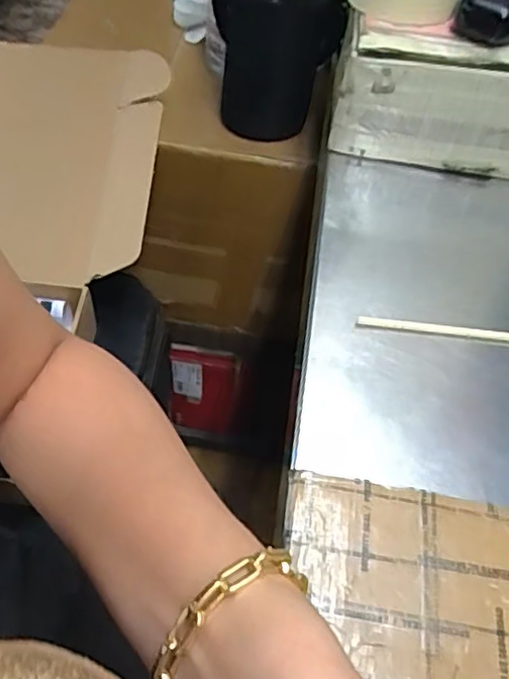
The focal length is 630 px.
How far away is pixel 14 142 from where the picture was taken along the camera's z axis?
0.77 metres

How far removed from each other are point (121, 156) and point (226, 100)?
0.13 meters

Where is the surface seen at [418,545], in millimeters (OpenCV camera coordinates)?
(83, 107, 329)

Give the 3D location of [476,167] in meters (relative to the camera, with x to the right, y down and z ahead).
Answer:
(0.172, -0.135, 0.530)

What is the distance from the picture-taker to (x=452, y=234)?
0.57 metres

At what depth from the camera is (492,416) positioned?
1.286ft

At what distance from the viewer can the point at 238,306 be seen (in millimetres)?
845

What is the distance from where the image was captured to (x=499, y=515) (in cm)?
34.7

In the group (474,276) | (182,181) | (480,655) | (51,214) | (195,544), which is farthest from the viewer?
(51,214)

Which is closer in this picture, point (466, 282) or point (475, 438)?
point (475, 438)

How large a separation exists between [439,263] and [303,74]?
0.790ft

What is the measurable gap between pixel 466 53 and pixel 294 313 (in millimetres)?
407

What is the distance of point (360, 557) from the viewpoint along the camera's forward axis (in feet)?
1.06

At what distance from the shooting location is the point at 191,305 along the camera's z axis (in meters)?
0.85

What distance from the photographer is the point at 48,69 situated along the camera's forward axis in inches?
27.15

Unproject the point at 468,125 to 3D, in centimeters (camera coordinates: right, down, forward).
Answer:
(15.7, -15.9, 50.4)

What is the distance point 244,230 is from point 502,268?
0.28m

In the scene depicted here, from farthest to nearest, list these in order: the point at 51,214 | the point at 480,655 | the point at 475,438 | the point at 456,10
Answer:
the point at 51,214 > the point at 456,10 > the point at 475,438 > the point at 480,655

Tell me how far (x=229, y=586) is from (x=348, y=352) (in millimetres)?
248

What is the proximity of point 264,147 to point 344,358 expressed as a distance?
13.36 inches

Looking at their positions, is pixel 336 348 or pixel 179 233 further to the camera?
pixel 179 233

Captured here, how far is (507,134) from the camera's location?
1.666 feet

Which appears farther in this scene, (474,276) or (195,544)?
(474,276)
